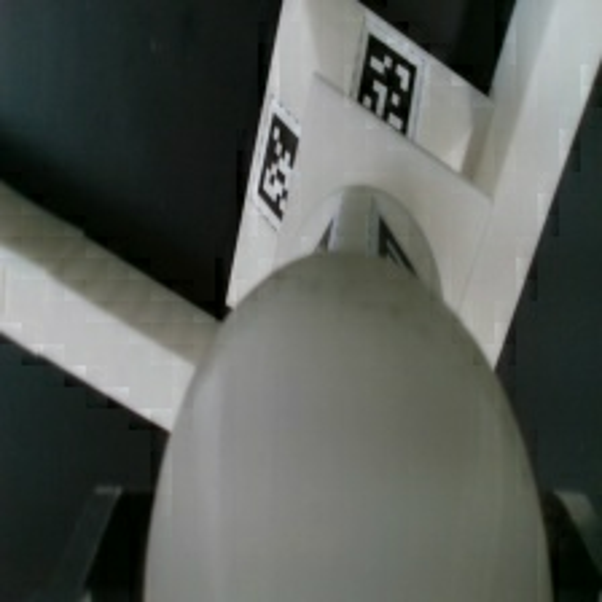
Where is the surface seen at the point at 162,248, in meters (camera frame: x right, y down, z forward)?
(-0.064, -0.012, 0.192)

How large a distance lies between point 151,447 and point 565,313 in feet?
0.658

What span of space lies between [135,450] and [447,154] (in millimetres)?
166

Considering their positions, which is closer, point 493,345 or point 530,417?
point 493,345

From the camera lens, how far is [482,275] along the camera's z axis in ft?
0.520

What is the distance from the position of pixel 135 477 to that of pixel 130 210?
7.9cm

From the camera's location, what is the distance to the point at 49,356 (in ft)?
0.557

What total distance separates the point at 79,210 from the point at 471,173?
0.168 m

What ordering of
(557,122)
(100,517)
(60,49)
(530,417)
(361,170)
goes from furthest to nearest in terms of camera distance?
(530,417) → (60,49) → (557,122) → (361,170) → (100,517)

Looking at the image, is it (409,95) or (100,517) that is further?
(409,95)

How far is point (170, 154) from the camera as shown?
0.183 metres

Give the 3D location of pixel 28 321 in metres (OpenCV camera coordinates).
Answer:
(-0.108, 0.006, 0.167)

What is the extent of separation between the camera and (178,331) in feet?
0.581

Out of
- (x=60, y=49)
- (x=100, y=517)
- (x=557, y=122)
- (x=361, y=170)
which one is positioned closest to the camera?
(x=100, y=517)

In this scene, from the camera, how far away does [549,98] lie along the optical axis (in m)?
0.145

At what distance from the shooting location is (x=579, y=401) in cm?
20.4

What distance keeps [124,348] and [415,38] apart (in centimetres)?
13.5

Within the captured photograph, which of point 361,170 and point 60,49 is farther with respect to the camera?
point 60,49

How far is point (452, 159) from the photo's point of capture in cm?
16.6

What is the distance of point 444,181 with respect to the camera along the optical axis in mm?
120

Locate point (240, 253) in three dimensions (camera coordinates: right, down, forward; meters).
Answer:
(-0.028, -0.010, 0.182)

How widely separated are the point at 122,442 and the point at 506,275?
18.1 cm

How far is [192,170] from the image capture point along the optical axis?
18.4cm
